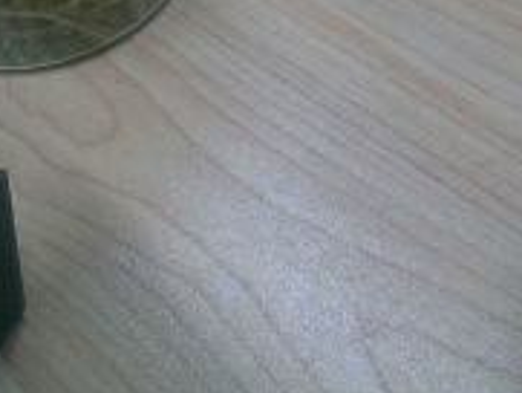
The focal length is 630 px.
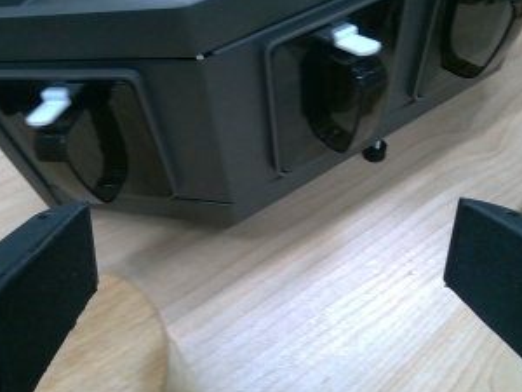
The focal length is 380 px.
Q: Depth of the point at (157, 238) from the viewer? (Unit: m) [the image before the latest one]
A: 0.115 m
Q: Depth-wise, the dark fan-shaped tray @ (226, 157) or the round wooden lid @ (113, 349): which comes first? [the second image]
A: the round wooden lid
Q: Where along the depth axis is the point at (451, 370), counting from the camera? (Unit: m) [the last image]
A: 0.189 m
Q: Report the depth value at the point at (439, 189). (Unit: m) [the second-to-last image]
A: 0.118 m
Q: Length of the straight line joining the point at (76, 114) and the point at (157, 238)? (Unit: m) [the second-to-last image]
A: 0.033 m
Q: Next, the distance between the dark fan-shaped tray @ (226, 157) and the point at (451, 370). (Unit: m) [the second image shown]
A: 0.148 m
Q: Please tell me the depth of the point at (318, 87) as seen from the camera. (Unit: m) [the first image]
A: 0.127 m
